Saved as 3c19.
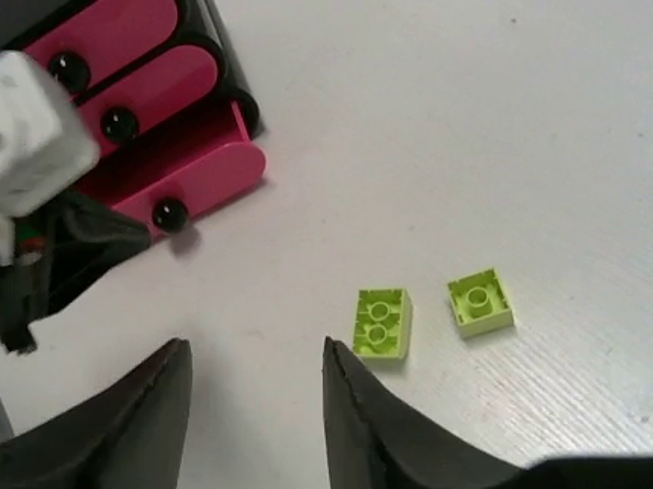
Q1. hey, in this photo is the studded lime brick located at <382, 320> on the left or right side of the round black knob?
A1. right

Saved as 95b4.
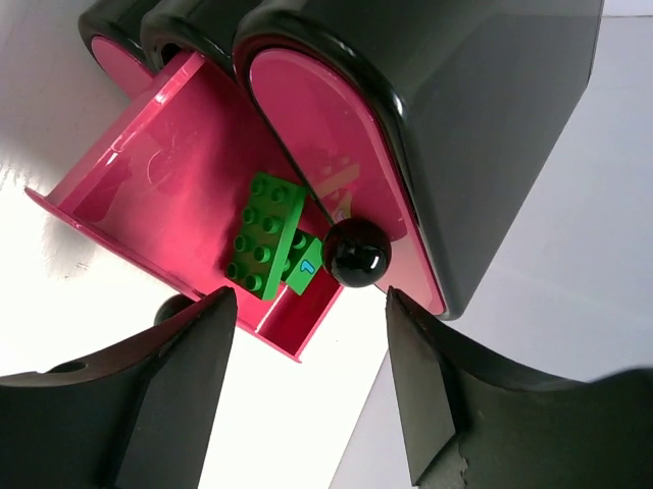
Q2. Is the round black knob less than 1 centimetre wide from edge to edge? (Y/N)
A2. N.

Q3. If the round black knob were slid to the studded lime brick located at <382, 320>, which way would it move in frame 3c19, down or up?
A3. down

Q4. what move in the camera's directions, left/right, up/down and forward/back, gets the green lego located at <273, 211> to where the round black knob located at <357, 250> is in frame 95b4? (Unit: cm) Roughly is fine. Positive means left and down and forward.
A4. (-4, 2, -4)

